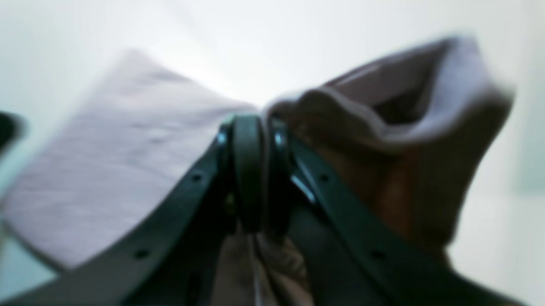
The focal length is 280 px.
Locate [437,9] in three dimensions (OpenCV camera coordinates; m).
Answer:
(0.225, -0.195, 0.395)

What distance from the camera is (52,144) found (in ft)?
0.929

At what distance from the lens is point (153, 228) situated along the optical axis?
0.208 feet

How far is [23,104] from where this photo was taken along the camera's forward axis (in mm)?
302

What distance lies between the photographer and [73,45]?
34.3cm

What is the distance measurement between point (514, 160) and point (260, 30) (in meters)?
0.305

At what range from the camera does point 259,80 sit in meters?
0.318

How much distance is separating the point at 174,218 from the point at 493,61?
0.417 m

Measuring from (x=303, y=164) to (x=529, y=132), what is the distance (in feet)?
1.051

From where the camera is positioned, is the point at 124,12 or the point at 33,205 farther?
the point at 124,12

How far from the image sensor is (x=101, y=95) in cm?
31.0

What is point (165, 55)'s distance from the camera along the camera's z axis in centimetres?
33.8

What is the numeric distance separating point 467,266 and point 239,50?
0.309 m

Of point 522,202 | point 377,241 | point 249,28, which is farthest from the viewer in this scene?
point 249,28

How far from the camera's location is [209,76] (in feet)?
1.065

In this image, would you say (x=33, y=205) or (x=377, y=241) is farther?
(x=33, y=205)

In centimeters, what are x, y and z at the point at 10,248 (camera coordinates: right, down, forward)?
(-22.7, 8.3, 23.4)

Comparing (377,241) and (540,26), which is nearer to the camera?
(377,241)

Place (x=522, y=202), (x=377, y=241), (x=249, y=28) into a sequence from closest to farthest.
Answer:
(x=377, y=241), (x=522, y=202), (x=249, y=28)

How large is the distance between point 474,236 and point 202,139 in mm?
252

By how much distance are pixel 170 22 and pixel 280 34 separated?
0.143m

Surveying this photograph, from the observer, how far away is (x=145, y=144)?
0.927 feet

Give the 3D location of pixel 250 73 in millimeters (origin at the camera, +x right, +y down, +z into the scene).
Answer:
(-25, -91, 324)
